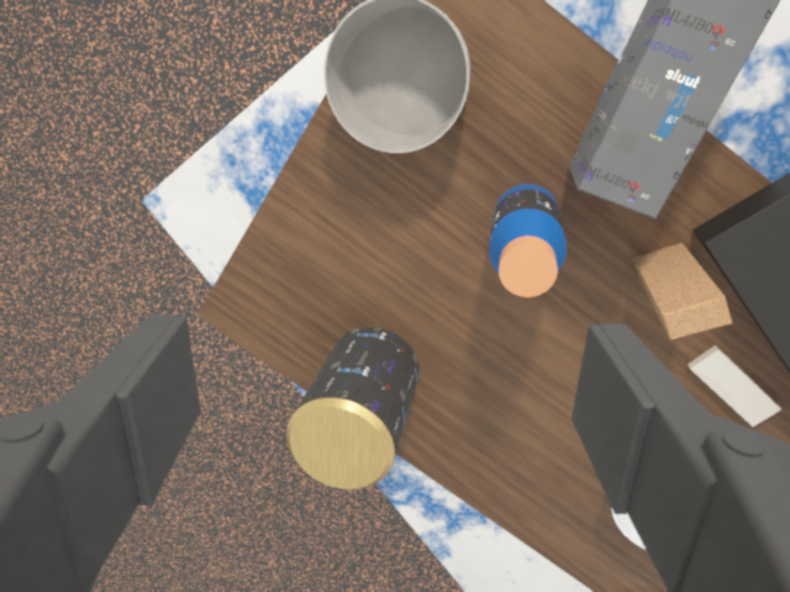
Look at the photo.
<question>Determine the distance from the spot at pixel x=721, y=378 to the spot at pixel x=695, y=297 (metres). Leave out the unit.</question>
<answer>0.13</answer>
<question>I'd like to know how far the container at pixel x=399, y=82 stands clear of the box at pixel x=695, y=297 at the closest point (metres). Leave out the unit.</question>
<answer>0.15</answer>
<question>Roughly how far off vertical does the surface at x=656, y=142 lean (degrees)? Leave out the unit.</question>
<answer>90</answer>
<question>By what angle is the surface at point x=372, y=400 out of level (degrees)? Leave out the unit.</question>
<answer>90</answer>
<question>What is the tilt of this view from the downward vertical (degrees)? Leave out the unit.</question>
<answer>27</answer>
